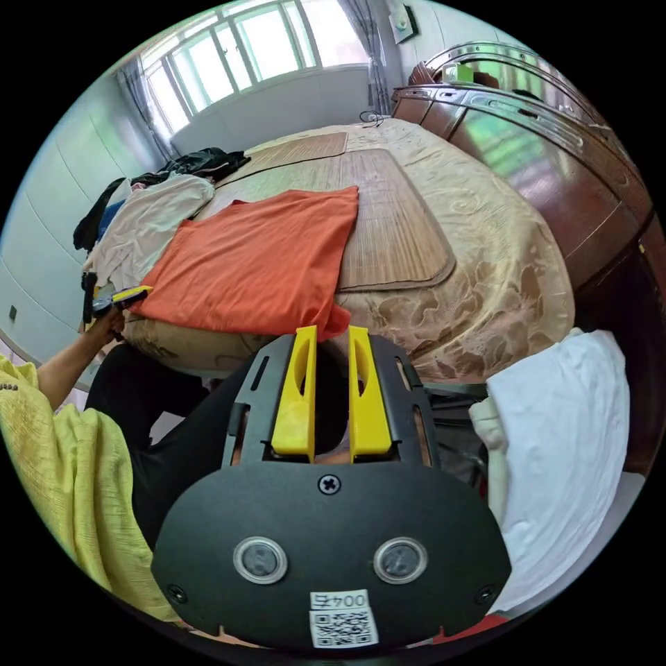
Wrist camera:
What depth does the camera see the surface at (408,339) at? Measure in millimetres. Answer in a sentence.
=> Relative to the camera, the surface at (408,339) sits at a depth of 269 mm.
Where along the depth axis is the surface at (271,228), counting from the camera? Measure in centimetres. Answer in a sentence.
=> In this image, the depth of the surface at (271,228) is roughly 38.4 cm.
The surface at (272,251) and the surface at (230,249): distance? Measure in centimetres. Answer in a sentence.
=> The distance from the surface at (272,251) to the surface at (230,249) is 13.3 cm.
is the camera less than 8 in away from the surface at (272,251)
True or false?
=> false
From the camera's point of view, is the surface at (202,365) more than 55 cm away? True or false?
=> false
